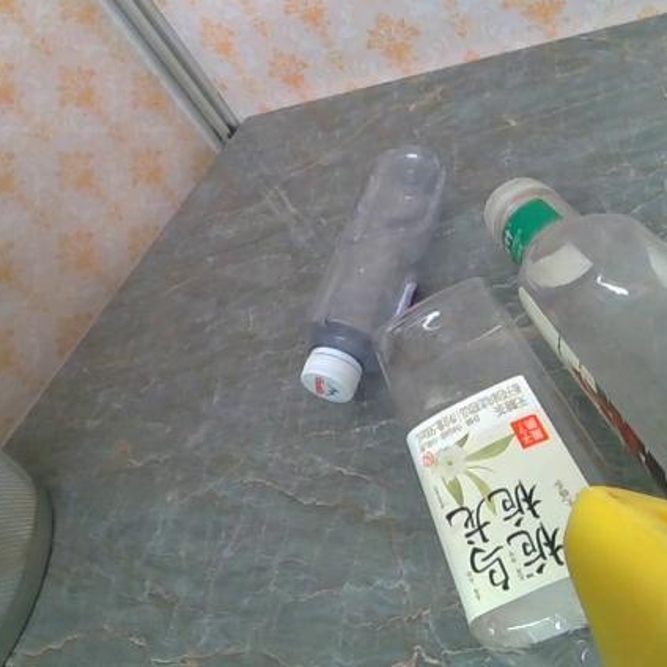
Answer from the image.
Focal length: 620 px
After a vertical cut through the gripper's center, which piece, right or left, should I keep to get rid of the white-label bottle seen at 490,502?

left

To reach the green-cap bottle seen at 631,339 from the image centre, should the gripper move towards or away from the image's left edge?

away from

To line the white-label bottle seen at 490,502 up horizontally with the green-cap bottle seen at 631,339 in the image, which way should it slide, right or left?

right

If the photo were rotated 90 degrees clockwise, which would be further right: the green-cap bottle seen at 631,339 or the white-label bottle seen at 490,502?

the green-cap bottle

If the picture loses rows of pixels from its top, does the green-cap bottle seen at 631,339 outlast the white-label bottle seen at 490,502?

no

